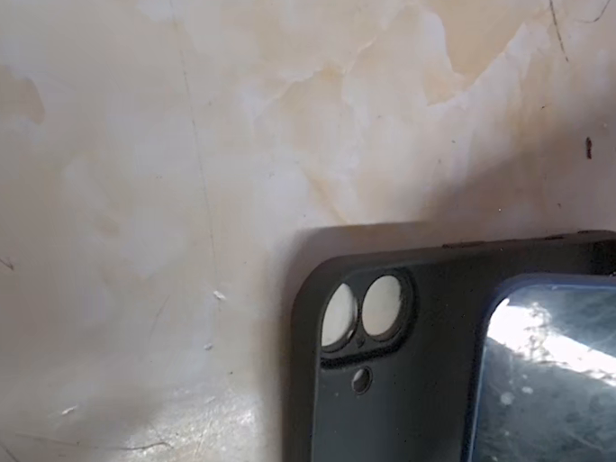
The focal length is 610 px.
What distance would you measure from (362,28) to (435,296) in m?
0.068

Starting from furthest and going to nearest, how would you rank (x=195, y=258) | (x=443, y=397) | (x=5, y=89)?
(x=443, y=397)
(x=195, y=258)
(x=5, y=89)

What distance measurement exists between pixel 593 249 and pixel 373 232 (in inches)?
3.88

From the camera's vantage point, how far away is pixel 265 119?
0.135m

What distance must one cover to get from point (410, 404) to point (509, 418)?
0.030m

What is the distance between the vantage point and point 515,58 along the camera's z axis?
0.189 meters

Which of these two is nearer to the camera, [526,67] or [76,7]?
[76,7]

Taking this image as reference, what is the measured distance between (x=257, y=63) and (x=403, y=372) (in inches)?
3.32

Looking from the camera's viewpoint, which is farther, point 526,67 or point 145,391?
point 526,67

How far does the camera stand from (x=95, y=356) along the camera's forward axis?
11.3cm

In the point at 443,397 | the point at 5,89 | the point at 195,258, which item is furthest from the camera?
the point at 443,397

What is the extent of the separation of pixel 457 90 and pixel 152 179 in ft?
0.304

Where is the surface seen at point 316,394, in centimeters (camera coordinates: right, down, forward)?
(0.2, 3.7, 14.0)

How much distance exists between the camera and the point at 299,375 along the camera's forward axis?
0.141 metres

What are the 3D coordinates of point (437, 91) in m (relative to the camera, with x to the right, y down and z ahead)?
(0.034, -0.033, 0.169)

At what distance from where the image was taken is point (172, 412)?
0.407 feet

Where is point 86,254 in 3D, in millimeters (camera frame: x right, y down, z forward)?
(-41, 5, 112)

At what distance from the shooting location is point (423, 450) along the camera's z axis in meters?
0.173

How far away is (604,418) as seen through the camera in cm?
14.4

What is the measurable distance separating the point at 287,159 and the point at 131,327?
49 millimetres

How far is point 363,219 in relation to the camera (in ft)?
0.509

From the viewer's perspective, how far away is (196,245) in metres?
0.126
